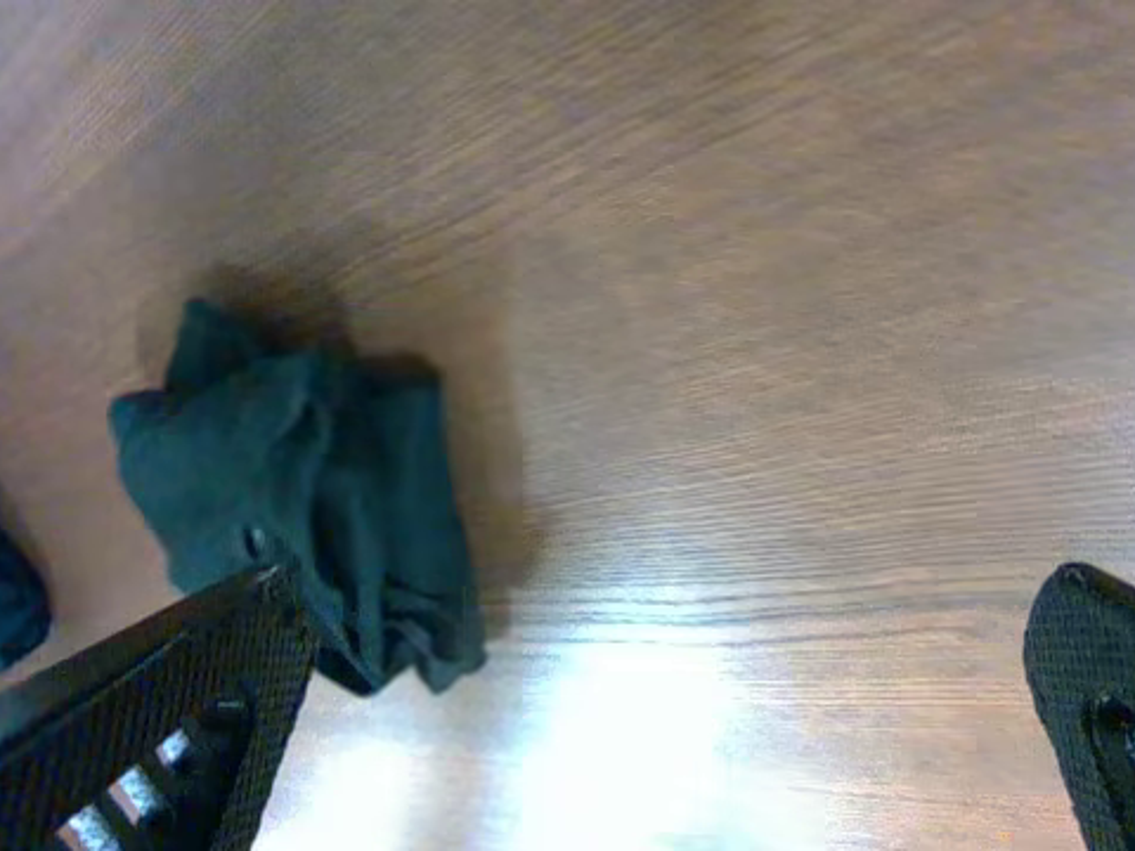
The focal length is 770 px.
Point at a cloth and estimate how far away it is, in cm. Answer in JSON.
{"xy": [282, 450], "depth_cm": 28.5}
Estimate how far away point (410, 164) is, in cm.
27.2
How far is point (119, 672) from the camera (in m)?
0.068
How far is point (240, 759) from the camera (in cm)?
8.4
